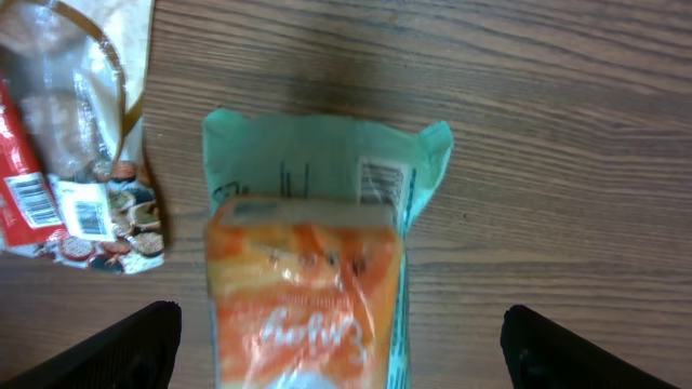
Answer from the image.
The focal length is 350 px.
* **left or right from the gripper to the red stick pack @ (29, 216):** left
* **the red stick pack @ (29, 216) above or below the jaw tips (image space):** above
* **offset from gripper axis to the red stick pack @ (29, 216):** left: 18.1 centimetres; down: 2.4 centimetres
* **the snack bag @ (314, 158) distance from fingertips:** 4.9 centimetres
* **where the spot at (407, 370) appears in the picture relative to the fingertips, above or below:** below
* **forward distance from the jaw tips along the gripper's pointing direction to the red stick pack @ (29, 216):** 10.4 centimetres
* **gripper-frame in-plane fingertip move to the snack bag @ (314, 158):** left: 0.9 centimetres; up: 3.5 centimetres
